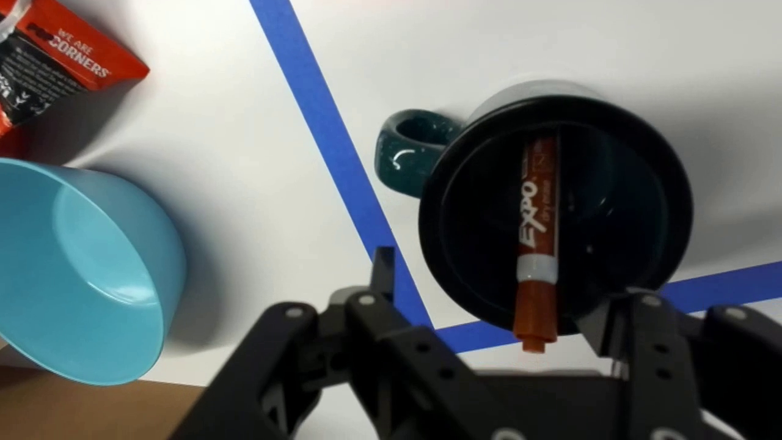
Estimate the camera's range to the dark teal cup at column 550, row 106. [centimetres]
16.2 centimetres

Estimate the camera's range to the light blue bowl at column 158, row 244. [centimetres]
30.0 centimetres

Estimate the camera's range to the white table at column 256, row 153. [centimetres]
29.9 centimetres

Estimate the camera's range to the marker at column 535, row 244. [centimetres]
19.2 centimetres

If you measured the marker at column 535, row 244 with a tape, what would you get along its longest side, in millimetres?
97 millimetres

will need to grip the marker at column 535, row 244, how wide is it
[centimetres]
1.6 centimetres

